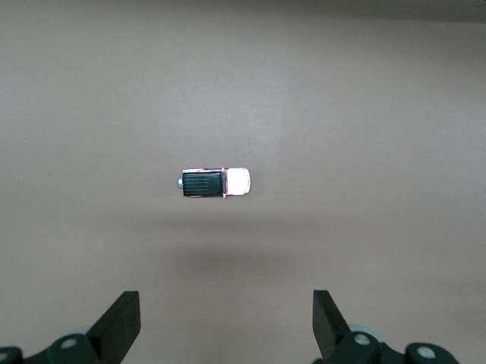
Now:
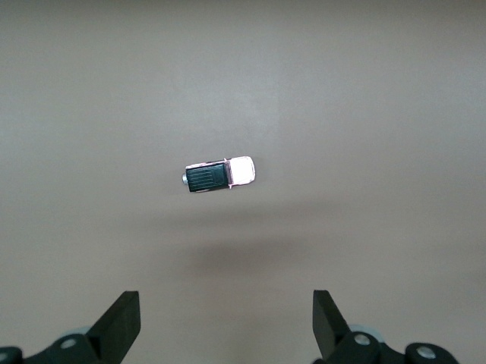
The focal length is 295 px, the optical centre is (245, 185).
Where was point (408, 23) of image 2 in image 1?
[414, 62]
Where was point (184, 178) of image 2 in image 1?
[179, 181]
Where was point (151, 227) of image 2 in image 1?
[140, 226]
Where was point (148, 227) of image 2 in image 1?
[137, 226]
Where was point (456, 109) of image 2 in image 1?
[450, 150]
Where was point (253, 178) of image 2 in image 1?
[247, 190]
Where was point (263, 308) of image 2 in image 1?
[240, 320]
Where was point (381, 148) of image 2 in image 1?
[375, 177]
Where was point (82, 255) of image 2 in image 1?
[65, 245]
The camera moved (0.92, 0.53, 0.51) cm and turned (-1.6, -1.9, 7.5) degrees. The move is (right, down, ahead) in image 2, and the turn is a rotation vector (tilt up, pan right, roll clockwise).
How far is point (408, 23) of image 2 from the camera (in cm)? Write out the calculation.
In image 1: (414, 62)
Lens distortion: small
Without the rotation = (414, 62) rotated by (1.6, 1.9, -7.5) degrees = (411, 27)
Shift in y = 27 - 23 = 4 px, too small to triangulate
Estimated depth ≈ 53.8 cm
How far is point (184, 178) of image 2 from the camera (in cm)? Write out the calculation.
In image 1: (179, 181)
Lens distortion: small
Without the rotation = (179, 181) rotated by (1.6, 1.9, -7.5) degrees = (189, 181)
Shift in x = 189 - 184 = 5 px, too small to triangulate
Estimated depth ≈ 53.7 cm
